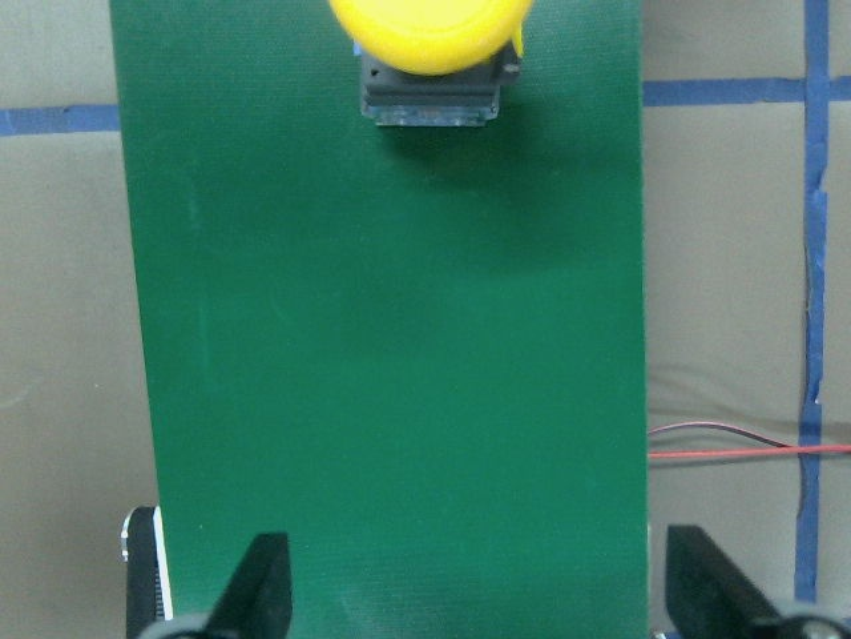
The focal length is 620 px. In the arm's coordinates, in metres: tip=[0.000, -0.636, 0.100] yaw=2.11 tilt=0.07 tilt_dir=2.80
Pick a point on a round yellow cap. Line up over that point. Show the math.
Round yellow cap: at (418, 36)
Spot straight below the gripper: (462, 502)
Error right in the picture ≈ -0.013 m
Error up in the picture ≈ 0.114 m
Picture right, in the arm's axes = (cos(yaw), sin(yaw)) = (cos(2.11), sin(2.11)) = (-0.513, 0.858)
Picture up, in the arm's axes = (-sin(yaw), cos(yaw)) = (-0.858, -0.513)
Move = error right · picture right + error up · picture up = -0.013 · (-0.513, 0.858) + 0.114 · (-0.858, -0.513) = (-0.091, -0.070) m
Goal = tip + move = (0.000, -0.636) + (-0.091, -0.070) = (-0.091, -0.706) m
Length of the move = √((-0.091)² + (-0.070)²) = 0.115 m
Lined up to begin with (within 0.02 m)? 0.115 ≥ 0.02, so no
